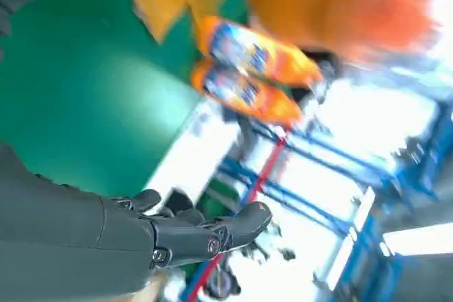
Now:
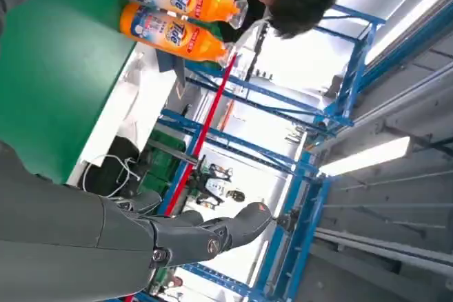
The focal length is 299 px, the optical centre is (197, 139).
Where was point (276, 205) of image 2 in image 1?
[329, 272]
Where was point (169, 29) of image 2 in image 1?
[242, 89]
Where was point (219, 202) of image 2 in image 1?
[266, 256]
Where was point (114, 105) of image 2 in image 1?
[174, 156]
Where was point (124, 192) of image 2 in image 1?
hidden
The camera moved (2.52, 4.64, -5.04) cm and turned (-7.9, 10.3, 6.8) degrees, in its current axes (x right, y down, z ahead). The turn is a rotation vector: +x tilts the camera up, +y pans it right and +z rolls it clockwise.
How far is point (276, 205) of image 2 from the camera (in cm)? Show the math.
Same point in image 1: (329, 272)
Lens distortion: small
Corrected for the turn = (329, 272) rotated by (7.9, -10.3, -6.8) degrees = (275, 207)
Disparity in y = 207 − 205 = 2 px, too small to triangulate
Depth by eye ≈ 550.5 cm
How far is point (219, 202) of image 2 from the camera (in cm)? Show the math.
Same point in image 1: (266, 256)
Lens distortion: small
Corrected for the turn = (266, 256) rotated by (7.9, -10.3, -6.8) degrees = (219, 203)
Disparity in y = 203 − 202 = 1 px, too small to triangulate
Depth by eye ≈ 395.1 cm
